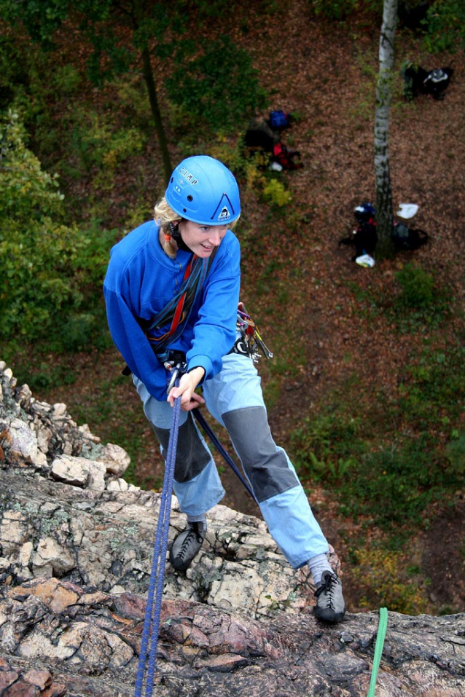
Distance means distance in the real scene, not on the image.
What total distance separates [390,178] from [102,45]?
17.5 feet

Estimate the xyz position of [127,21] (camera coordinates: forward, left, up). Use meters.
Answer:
(14.22, 2.36, 7.33)

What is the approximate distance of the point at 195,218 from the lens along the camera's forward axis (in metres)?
3.34

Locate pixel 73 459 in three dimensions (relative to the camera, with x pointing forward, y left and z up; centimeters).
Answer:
(547, 137, -95)

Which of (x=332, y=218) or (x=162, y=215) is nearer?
(x=162, y=215)

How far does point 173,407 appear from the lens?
317cm

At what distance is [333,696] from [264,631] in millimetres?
555

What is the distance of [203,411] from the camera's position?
9.92 meters

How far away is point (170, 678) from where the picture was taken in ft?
9.57

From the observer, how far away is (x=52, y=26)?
344 inches

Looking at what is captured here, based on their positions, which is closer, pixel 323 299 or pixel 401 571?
pixel 401 571

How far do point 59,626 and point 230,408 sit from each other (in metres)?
1.47

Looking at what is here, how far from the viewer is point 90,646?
305 cm

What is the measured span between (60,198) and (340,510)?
5640mm

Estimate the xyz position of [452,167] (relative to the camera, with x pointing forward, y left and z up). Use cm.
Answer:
(1173, -406, 334)

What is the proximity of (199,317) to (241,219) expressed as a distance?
845 centimetres

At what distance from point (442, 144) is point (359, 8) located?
4.56m

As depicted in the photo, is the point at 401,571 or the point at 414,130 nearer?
the point at 401,571

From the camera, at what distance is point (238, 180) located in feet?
40.8

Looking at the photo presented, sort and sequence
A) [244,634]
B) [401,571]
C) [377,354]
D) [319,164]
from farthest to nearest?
[319,164] > [377,354] > [401,571] > [244,634]

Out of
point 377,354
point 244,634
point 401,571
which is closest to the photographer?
point 244,634

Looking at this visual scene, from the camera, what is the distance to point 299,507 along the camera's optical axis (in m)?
3.66

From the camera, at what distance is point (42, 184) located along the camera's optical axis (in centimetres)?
831
